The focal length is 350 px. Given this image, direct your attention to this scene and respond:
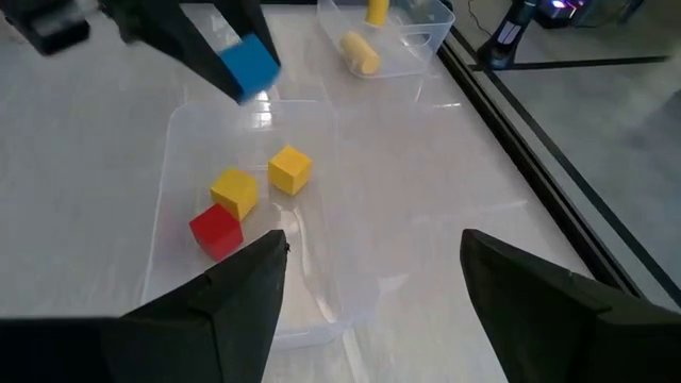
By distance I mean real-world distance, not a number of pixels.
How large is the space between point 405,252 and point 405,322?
6.5 centimetres

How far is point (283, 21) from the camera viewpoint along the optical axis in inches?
21.19

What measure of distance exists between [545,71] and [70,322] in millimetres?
2936

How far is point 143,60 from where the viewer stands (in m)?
0.435

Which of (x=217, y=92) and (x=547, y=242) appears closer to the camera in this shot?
(x=547, y=242)

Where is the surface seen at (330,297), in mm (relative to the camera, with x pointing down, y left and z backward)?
(87, 8, -290)

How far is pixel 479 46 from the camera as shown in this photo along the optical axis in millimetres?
2522

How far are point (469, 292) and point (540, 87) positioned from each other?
264.4 centimetres

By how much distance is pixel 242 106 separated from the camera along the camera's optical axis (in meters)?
0.321

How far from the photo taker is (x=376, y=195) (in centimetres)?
36.1

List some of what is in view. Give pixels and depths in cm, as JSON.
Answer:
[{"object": "worktop", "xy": [85, 181], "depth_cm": 32.1}]

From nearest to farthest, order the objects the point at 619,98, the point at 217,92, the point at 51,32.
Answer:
1. the point at 51,32
2. the point at 217,92
3. the point at 619,98

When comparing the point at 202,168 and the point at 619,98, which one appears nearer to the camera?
the point at 202,168

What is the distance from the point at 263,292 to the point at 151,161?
1.030 ft

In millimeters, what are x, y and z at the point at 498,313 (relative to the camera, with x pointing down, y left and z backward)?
(30, -39, -84)

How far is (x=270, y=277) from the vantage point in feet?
0.299

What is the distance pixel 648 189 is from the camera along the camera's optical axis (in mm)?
1818

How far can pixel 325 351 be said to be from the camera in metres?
0.264
